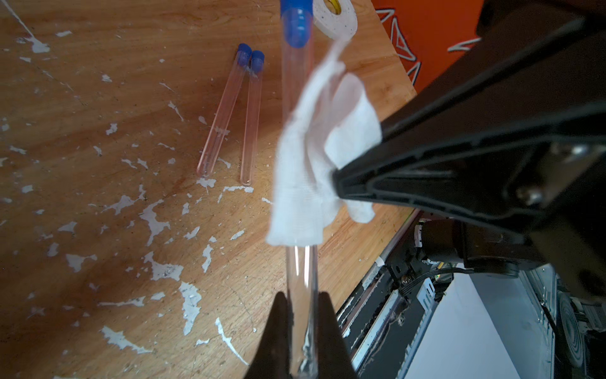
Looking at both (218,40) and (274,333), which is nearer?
(274,333)

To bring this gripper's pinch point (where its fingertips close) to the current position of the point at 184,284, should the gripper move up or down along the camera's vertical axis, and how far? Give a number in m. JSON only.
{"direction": "down", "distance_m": 0.031}

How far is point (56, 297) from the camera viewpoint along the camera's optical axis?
5.70 inches

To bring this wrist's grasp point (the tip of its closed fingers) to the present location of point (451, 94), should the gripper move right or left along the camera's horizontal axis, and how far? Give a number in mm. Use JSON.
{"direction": "right", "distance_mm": 46}

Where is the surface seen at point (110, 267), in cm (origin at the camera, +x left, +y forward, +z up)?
(14.9, 16.2, -6.0)

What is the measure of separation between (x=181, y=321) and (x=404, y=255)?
30.2cm

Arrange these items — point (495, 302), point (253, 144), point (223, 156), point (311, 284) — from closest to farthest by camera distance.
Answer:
point (311, 284) < point (223, 156) < point (253, 144) < point (495, 302)

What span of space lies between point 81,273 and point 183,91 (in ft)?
0.548

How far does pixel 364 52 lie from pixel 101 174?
432mm

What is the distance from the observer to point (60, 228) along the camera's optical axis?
15.3 cm

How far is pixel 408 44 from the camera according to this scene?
1.754 ft

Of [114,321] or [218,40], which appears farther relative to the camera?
[218,40]

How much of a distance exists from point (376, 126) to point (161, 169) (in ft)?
0.643

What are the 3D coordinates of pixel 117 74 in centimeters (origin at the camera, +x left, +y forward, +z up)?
(17.2, 19.2, 9.2)

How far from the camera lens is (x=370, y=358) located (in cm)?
26.4

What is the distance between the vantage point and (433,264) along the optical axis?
1.183ft

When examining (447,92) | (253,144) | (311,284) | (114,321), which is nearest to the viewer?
(447,92)

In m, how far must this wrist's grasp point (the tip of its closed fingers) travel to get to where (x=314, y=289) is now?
0.007

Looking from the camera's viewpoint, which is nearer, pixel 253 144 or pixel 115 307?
pixel 115 307

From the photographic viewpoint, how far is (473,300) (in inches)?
16.28

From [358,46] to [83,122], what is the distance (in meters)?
0.415

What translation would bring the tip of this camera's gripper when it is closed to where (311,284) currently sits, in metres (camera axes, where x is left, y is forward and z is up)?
(-0.002, 0.003, 0.007)

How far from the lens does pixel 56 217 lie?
0.153m

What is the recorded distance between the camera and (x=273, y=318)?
3.04 inches

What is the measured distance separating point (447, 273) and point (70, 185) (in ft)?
1.667

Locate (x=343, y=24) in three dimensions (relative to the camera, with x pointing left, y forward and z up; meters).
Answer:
(-0.067, 0.380, 0.267)

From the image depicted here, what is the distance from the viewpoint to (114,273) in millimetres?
162
